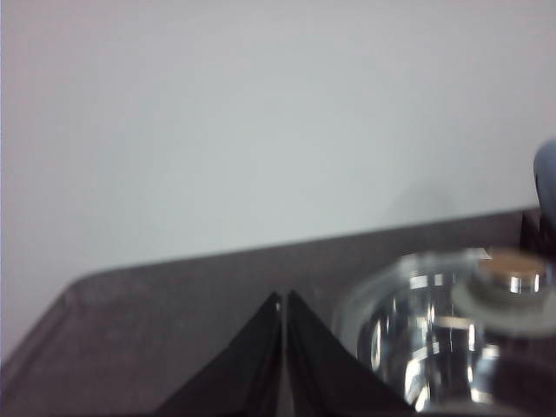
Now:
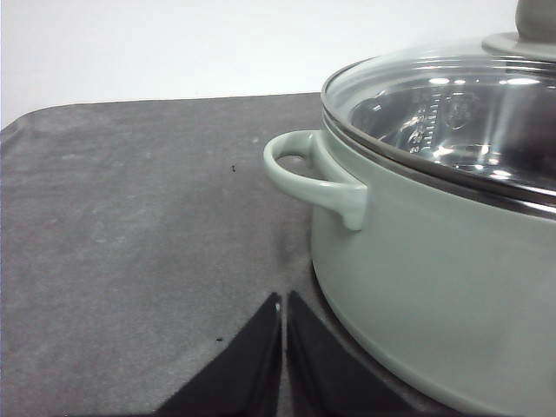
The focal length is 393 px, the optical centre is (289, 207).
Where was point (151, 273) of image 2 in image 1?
out of view
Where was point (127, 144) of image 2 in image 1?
[163, 314]
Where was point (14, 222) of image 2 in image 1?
out of view
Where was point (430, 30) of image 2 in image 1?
[419, 177]
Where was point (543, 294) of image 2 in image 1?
out of view
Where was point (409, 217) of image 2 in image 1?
out of view
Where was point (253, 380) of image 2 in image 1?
on the gripper
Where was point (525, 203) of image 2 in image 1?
out of view
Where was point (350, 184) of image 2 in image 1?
out of view
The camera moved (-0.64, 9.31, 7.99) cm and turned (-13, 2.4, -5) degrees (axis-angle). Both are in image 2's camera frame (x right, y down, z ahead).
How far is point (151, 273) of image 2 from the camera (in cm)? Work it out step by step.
In image 1: out of view, so can't triangulate
Depth by eye ≈ 32.1 cm
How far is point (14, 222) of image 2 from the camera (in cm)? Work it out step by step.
In image 1: out of view, so can't triangulate
Depth by eye ≈ 38.6 cm
